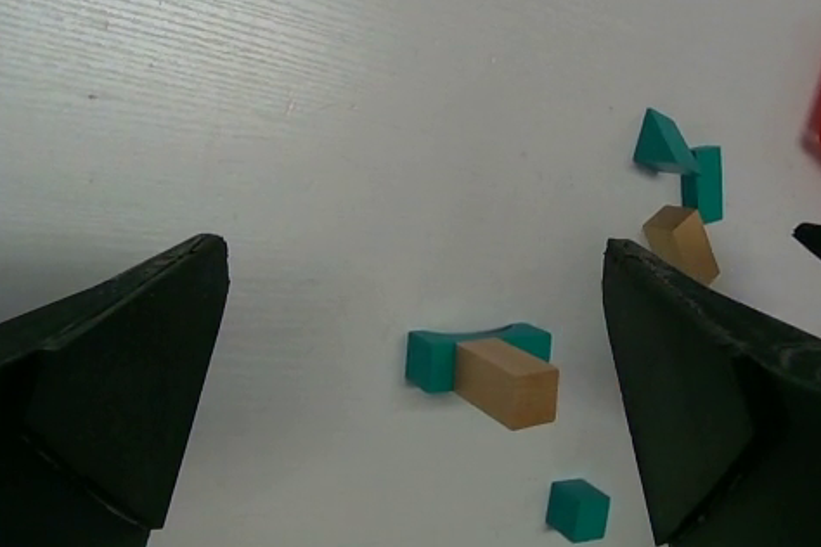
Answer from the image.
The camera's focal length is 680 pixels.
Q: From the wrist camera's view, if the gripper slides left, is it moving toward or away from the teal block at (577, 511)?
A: away from
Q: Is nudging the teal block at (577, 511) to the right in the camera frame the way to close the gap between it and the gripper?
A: no
